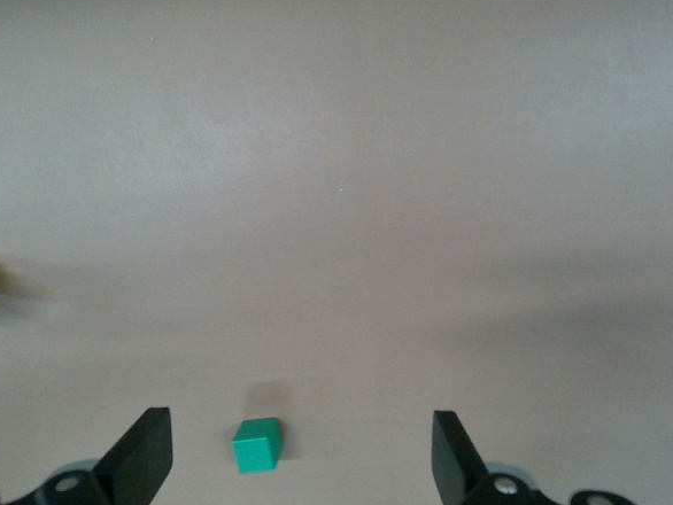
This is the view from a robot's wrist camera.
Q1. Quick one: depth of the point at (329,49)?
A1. ~52.0 cm

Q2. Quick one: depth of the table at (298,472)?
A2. ~62.2 cm

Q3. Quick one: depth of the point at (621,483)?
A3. ~58.4 cm

